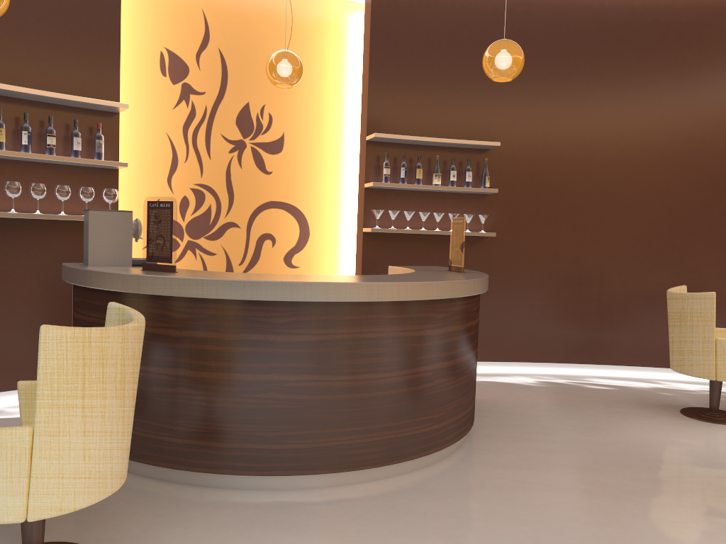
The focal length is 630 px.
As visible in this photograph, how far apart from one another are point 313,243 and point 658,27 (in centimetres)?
407

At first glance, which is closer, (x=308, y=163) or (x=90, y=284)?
(x=90, y=284)

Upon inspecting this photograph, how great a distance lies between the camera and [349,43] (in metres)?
6.64

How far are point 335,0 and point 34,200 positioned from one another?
12.0 feet

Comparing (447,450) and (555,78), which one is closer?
(447,450)

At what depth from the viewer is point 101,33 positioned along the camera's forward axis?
4.88 metres

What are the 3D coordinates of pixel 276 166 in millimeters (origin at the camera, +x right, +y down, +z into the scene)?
(-875, -1077, 6390)

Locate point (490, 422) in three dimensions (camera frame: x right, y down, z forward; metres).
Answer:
(0.94, 1.11, 4.63)

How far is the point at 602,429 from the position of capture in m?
4.55

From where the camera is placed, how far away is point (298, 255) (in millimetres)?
6558

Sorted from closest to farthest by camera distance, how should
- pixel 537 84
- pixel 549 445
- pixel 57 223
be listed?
pixel 549 445, pixel 57 223, pixel 537 84

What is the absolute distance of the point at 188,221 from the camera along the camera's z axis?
19.9ft

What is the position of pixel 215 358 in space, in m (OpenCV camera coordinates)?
(-0.75, 0.44, 3.20)

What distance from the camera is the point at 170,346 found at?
3248 millimetres

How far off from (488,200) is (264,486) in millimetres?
3960

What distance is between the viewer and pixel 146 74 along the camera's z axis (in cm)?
580

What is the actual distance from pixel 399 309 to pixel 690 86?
463cm

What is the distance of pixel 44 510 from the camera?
2.11m

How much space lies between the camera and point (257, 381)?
3198mm

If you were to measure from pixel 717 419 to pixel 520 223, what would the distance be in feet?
8.15

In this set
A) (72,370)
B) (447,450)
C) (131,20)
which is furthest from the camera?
(131,20)

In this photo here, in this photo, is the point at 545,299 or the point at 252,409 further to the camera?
the point at 545,299

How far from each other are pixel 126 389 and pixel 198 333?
35.2 inches
